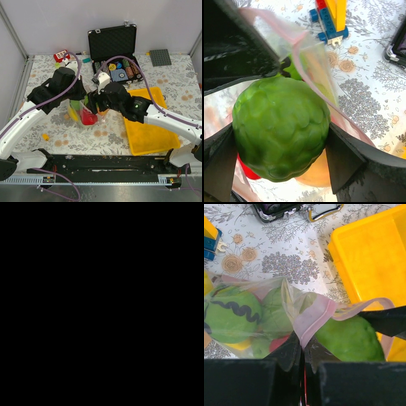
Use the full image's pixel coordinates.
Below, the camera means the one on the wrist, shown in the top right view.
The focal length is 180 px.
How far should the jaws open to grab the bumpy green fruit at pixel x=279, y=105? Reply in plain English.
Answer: About 65 mm, judging by the image.
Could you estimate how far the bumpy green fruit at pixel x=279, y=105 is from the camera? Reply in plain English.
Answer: The camera is 108 mm from the bumpy green fruit at pixel x=279, y=105.
